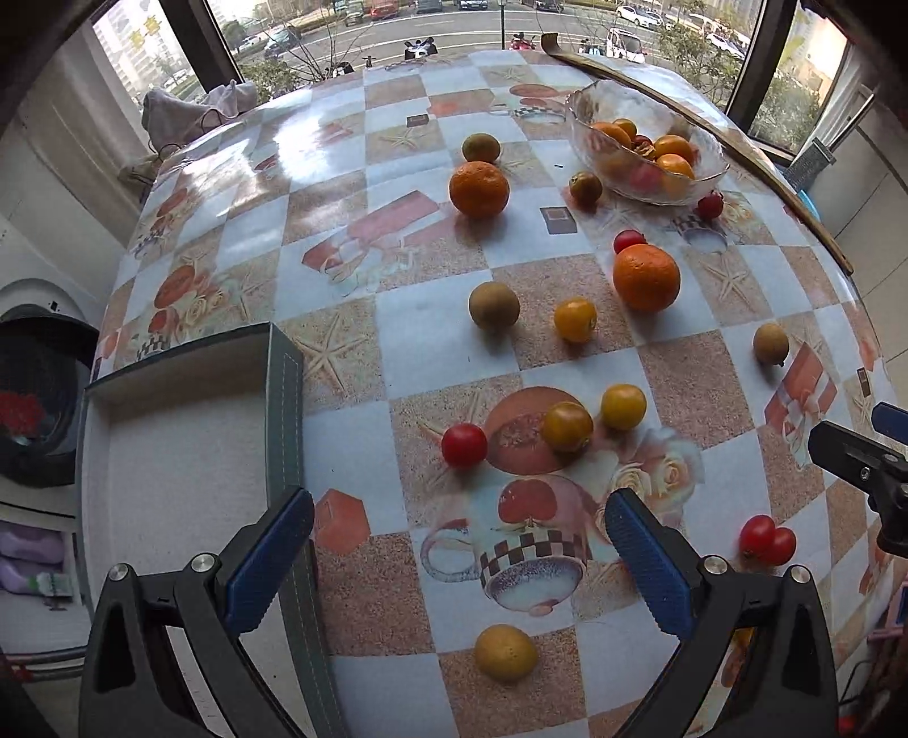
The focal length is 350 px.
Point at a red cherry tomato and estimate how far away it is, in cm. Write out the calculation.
Position in the image: (465, 447)
Endpoints: (441, 445), (487, 445)
Span in the image = 487 - 441 = 46 px
Actual span ≈ 1.9 cm
Distance from the camera = focal length × actual span / span in the image = 350 × 1.9 / 46 = 14.5 cm
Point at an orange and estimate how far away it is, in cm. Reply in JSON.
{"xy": [477, 188], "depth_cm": 17.7}
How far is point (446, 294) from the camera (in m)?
0.186
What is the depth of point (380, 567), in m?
0.145
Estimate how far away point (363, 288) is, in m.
0.192
